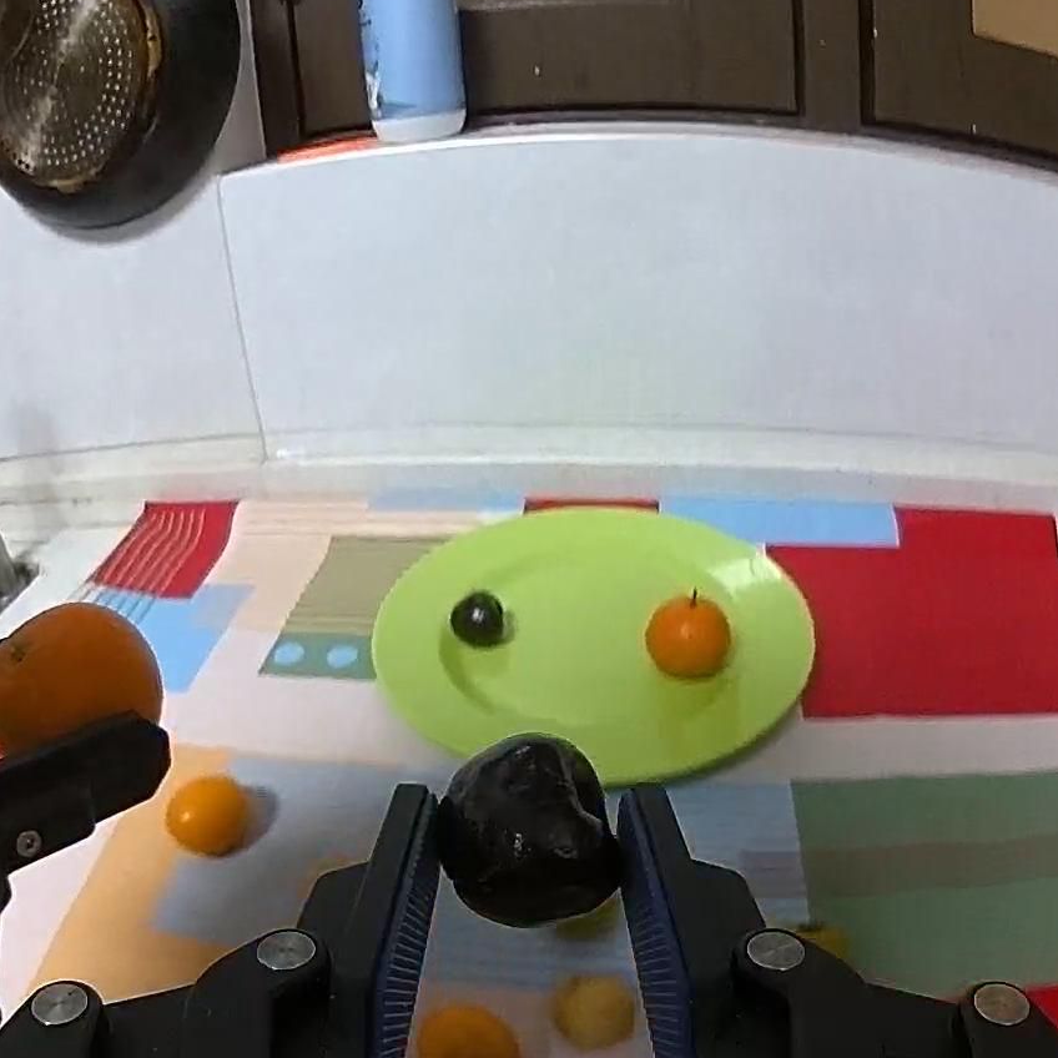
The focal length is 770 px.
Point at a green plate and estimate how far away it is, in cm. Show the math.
Position in the image: (575, 577)
Opposite edges: (387, 597), (804, 685)
Apparent size = √((804 − 387)² + (685 − 597)²) = 426 px
True size ≈ 21.7 cm
Depth = focal length × true size ÷ apparent size = 770 × 21.7 ÷ 426 = 39.2 cm
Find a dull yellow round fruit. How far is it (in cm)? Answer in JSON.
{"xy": [589, 1004], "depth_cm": 21.3}
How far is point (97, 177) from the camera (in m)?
0.373
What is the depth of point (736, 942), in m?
0.078
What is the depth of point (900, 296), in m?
0.403
